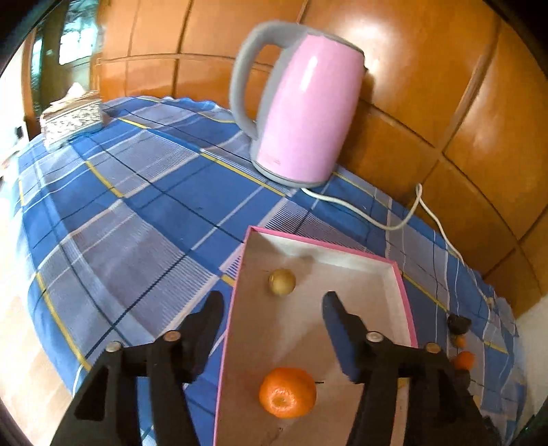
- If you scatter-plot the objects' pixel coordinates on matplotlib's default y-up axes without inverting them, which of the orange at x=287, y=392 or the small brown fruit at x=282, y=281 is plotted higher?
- The orange.
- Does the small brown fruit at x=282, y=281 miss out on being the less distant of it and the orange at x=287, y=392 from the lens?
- Yes.
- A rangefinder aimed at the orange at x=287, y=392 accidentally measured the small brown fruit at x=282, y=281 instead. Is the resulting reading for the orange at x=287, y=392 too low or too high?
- Too high.
